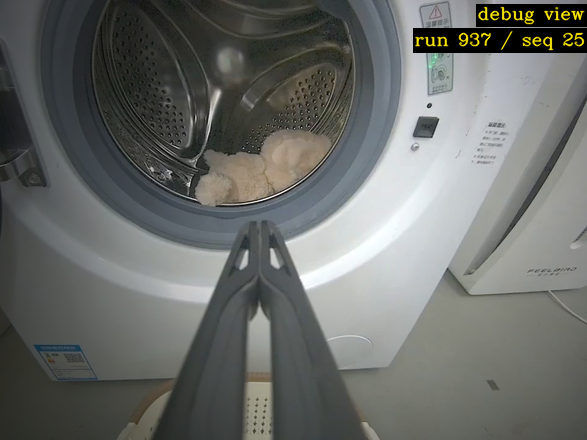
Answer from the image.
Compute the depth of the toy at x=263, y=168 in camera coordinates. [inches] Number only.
19.9
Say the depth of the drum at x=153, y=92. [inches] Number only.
23.6
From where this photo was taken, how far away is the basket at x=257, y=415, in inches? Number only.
16.9
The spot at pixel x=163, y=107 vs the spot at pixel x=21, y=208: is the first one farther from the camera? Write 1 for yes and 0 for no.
1
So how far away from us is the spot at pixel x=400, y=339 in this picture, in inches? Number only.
21.2
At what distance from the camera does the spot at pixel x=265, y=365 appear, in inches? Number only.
20.2
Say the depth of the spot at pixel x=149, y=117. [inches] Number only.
24.3
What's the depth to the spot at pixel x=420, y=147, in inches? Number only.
13.4
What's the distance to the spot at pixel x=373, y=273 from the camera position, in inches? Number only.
16.5
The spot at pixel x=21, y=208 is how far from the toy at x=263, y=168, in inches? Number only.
13.1
